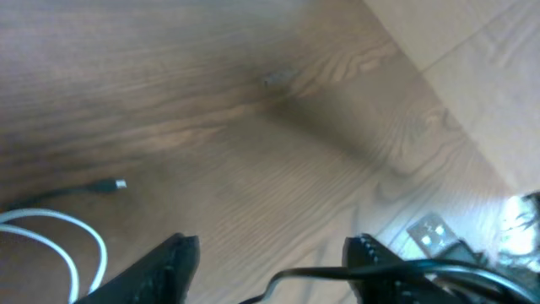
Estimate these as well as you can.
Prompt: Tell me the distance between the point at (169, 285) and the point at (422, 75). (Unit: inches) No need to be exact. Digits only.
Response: 33

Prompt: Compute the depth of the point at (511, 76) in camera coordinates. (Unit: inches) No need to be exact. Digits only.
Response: 25

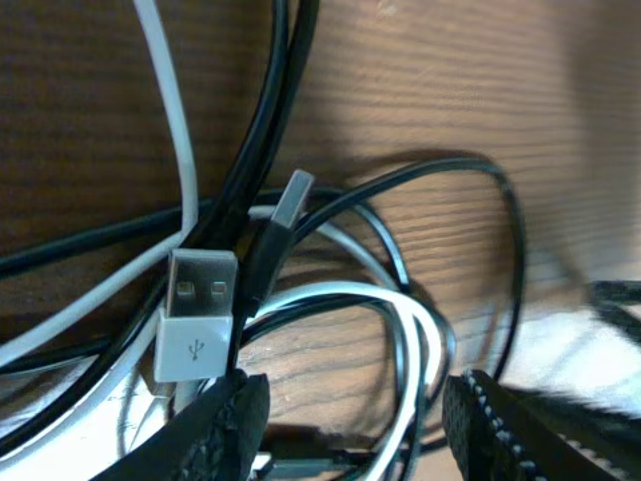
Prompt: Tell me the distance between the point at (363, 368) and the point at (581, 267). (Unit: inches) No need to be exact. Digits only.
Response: 5

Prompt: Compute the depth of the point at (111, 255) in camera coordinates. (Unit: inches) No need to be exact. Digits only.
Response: 4

